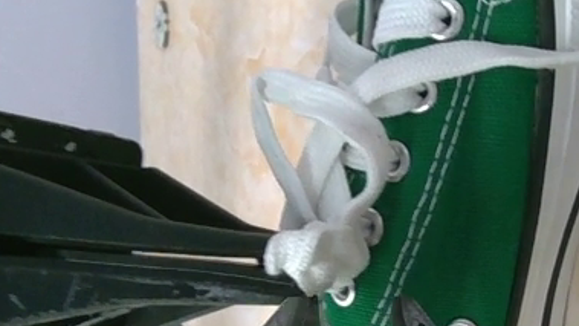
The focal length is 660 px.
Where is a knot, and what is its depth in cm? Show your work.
Pixel: (316, 253)
Endpoints: (267, 273), (365, 243)
Apparent span = sqrt((365 - 267)**2 + (273 - 243)**2) = 102 px
Actual span ~ 2.3 cm
Depth = focal length * actual span / apparent span = 660 * 2.3 / 102 = 14.9 cm
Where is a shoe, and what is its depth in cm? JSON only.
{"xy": [442, 179], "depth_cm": 15.0}
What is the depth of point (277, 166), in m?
0.163
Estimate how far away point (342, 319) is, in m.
0.160
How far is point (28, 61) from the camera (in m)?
0.649
